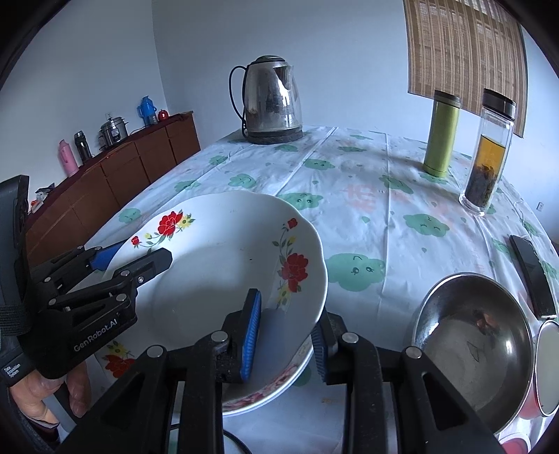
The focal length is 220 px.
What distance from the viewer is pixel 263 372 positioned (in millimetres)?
90

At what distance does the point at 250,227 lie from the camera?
173 millimetres

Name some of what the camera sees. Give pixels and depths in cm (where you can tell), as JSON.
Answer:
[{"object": "plate", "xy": [224, 265], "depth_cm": 16.5}, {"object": "steel bowl", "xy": [479, 349]}, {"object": "dark phone", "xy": [533, 276]}]

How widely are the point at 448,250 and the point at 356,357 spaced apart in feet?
0.780

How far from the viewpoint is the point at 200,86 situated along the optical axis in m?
1.695

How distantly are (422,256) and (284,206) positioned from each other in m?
0.176

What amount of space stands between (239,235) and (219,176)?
26.5cm

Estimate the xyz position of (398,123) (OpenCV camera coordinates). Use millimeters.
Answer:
(920, -921, 1317)

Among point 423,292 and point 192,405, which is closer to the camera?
point 192,405

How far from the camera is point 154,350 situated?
64 millimetres

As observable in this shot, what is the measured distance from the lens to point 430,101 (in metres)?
1.072

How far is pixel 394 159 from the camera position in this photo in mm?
412

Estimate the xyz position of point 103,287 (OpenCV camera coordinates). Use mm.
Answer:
(-111, 30, 97)

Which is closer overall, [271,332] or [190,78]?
[271,332]

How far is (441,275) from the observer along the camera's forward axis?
0.187 meters

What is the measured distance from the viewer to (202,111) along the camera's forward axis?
1.911 meters

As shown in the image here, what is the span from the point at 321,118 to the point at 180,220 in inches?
69.11
